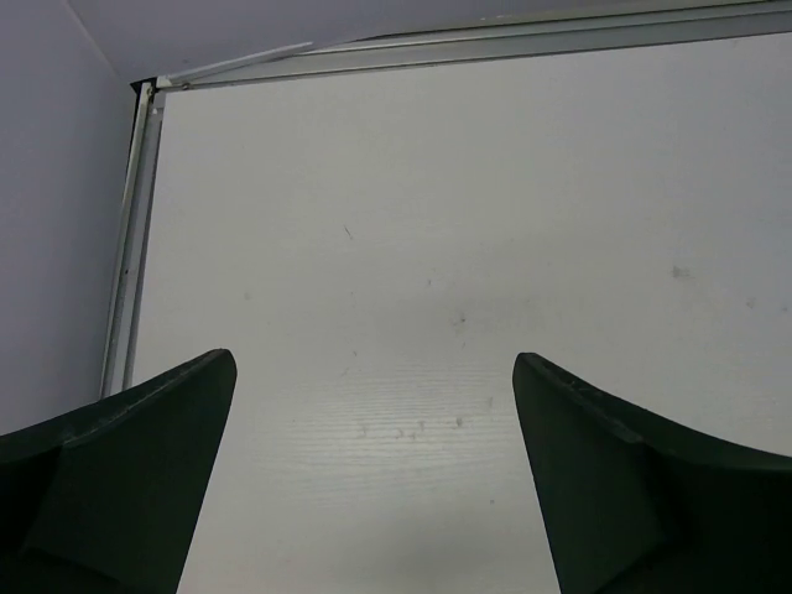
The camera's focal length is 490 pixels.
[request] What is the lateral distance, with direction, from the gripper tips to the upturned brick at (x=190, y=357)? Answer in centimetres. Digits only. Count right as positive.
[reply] Not found
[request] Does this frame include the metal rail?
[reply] Yes
